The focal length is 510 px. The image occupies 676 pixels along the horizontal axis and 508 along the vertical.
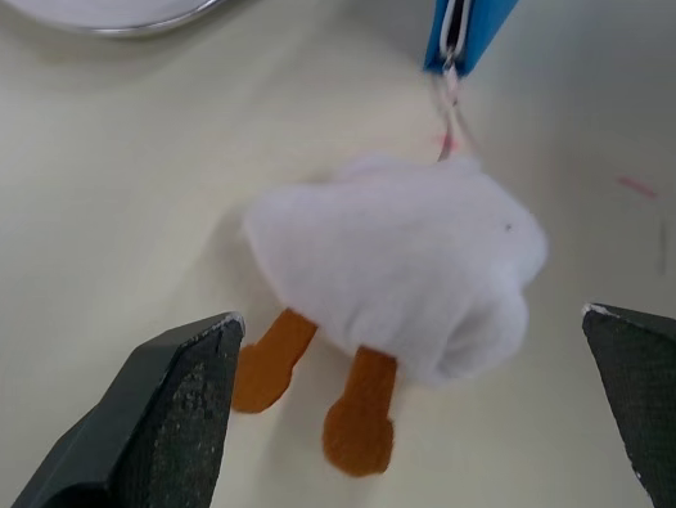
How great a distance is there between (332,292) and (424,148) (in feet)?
0.303

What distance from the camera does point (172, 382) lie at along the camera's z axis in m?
0.070

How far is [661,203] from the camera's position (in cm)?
20.3

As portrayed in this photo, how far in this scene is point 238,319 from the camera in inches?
4.10

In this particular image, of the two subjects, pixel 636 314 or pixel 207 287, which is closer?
pixel 636 314

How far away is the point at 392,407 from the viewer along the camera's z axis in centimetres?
14.2

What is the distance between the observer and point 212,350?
8.8 centimetres

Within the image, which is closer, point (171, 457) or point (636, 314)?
point (171, 457)

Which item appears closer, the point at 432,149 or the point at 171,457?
the point at 171,457

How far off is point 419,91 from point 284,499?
0.172m

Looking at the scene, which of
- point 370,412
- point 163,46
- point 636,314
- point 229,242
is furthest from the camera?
point 163,46

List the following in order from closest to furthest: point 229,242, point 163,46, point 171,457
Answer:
point 171,457 < point 229,242 < point 163,46

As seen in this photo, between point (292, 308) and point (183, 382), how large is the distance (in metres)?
0.076

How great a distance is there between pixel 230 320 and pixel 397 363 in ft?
0.187

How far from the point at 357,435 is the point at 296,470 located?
20 mm

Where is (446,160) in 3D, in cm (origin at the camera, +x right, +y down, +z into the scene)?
(4.4, -3.8, 20.6)

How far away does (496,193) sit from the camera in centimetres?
16.7

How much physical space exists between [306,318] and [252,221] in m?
0.038

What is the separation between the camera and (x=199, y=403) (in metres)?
0.079

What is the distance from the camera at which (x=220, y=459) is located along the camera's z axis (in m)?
0.087

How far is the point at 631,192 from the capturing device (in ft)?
0.671

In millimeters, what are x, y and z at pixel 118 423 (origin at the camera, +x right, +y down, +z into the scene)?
(-27, 21, 62)

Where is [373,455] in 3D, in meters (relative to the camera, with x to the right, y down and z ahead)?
(0.009, 0.053, 0.132)
